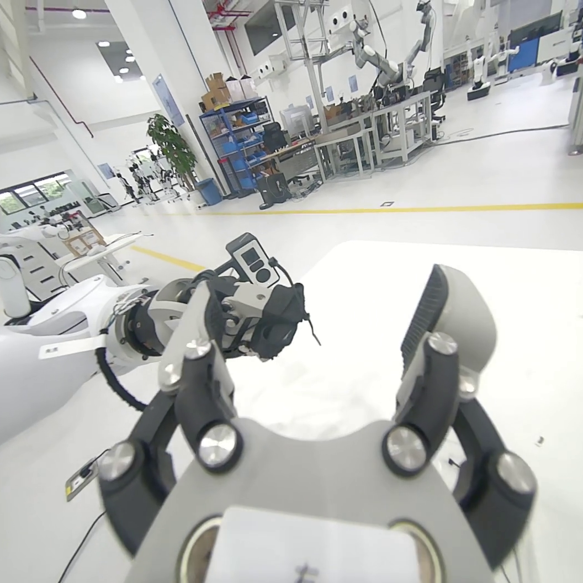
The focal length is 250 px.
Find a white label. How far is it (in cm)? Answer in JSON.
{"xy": [260, 545], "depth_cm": 4.5}
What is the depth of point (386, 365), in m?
0.373
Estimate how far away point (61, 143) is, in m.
5.164
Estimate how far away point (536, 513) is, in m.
0.214
